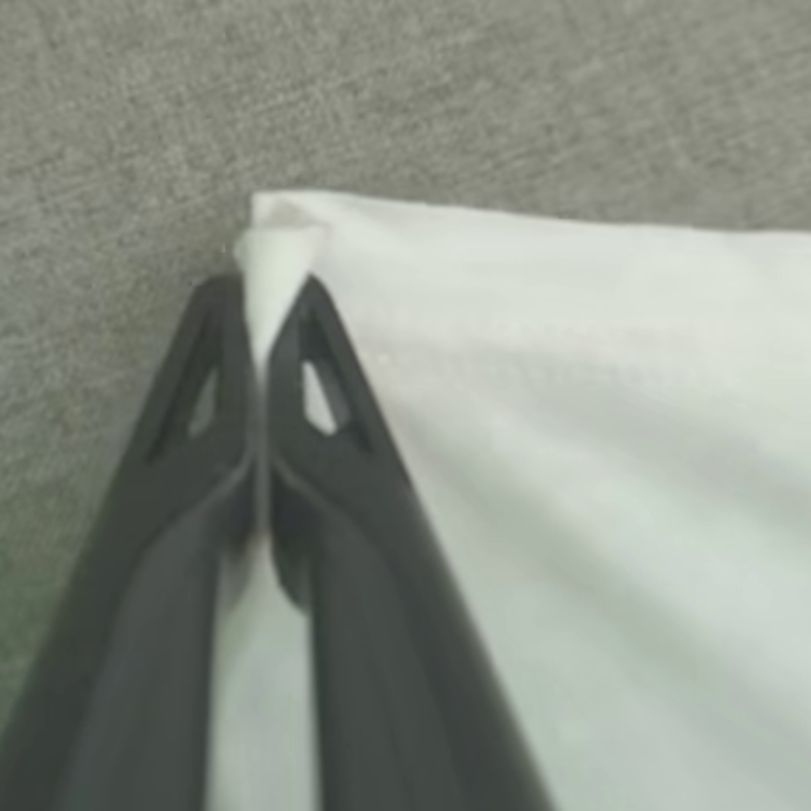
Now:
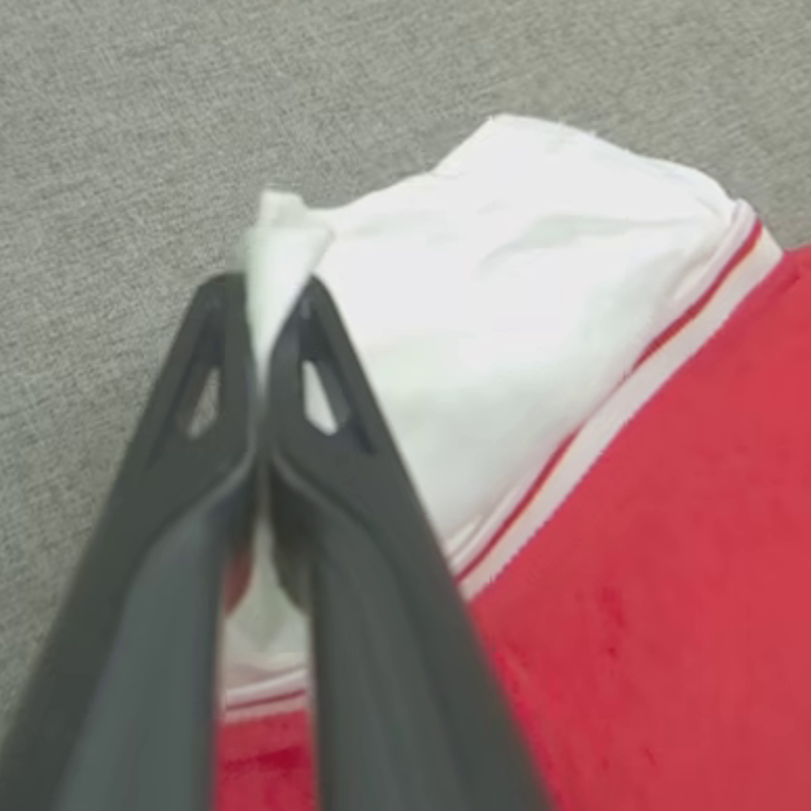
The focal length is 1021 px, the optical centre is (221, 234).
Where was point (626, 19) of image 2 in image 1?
out of view
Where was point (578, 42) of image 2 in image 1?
out of view
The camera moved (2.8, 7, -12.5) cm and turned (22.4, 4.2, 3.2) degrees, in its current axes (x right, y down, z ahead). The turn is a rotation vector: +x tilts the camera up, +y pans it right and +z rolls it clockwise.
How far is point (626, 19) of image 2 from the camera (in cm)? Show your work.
Same point in image 1: out of view, so can't triangulate
Estimated depth ≈ 25.6 cm
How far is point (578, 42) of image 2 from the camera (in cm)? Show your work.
Same point in image 1: out of view, so can't triangulate
Estimated depth ≈ 24.9 cm
